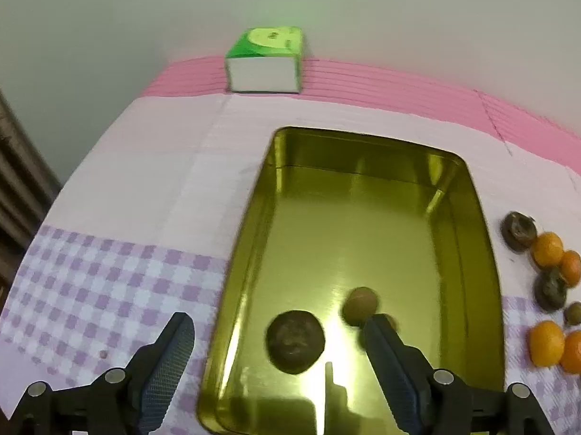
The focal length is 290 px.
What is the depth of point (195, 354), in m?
0.18
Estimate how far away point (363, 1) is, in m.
0.32
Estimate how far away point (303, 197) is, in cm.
25.4
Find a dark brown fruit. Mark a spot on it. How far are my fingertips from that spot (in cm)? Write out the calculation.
Where the fingertips would meet: pixel (276, 315), depth ≈ 13.1 cm
Dark brown fruit: pixel (294, 335), depth ≈ 16.8 cm
Forward = object depth - fingertip depth = 16.8 - 13.1 = 3.7 cm
Right of the fingertips ≈ 1.0 cm
Down from the fingertips ≈ 2.2 cm
Straight-line distance = sqrt(forward^2 + right^2 + down^2) = sqrt(3.7^2 + 1.0^2 + 2.2^2) = 4.4 cm
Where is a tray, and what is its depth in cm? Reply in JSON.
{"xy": [343, 211], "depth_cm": 24.4}
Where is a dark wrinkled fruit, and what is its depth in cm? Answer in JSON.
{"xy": [518, 228], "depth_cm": 20.7}
